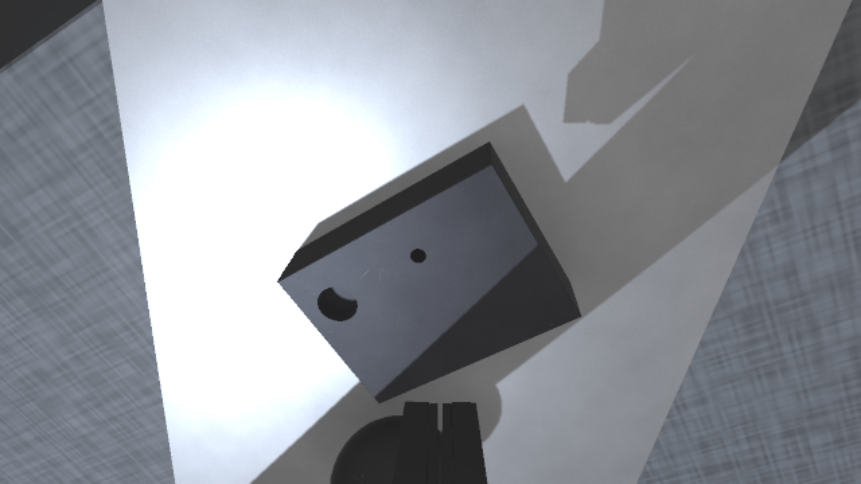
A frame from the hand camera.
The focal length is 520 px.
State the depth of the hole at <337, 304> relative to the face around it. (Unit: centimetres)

about 1.0cm

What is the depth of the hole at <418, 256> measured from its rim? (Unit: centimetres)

about 0.9cm

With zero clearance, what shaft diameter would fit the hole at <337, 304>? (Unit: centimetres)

about 1.7cm

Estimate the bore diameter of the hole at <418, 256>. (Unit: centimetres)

about 0.6cm

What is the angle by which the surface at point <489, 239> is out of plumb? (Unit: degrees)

about 90°

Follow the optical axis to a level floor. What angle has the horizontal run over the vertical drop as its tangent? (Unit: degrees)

about 27°

